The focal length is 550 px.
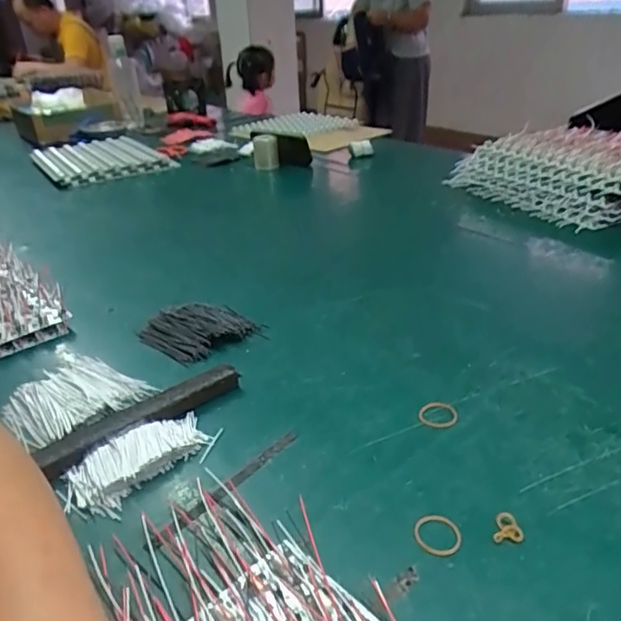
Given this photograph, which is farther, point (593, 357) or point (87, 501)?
point (593, 357)

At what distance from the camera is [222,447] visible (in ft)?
1.448

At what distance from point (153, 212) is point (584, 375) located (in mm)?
885

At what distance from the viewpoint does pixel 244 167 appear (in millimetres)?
1244

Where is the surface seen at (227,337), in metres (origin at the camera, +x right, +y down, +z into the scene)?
(-0.087, 0.029, 0.574)

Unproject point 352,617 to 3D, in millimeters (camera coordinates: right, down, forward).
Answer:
(24, 175, 312)

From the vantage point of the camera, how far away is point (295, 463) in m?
0.419

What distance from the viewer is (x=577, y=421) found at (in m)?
0.452

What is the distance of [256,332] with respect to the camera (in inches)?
23.38

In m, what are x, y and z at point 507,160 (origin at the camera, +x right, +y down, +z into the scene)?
(0.361, -0.276, 1.003)

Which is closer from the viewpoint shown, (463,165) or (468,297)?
(468,297)

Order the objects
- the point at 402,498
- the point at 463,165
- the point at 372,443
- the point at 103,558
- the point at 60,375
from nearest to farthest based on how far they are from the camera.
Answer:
1. the point at 103,558
2. the point at 402,498
3. the point at 372,443
4. the point at 60,375
5. the point at 463,165

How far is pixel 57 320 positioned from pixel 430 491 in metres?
0.451

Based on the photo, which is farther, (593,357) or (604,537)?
(593,357)

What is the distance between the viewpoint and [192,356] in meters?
0.555

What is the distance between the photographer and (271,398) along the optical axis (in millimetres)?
493

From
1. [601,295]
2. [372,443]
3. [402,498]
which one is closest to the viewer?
[402,498]

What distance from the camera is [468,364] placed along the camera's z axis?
1.737ft

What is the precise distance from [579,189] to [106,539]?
0.831 metres

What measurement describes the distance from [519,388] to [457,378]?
0.054 metres

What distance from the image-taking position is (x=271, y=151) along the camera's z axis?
1241 millimetres

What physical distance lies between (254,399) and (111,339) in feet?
0.676

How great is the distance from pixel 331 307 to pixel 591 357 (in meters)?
0.277
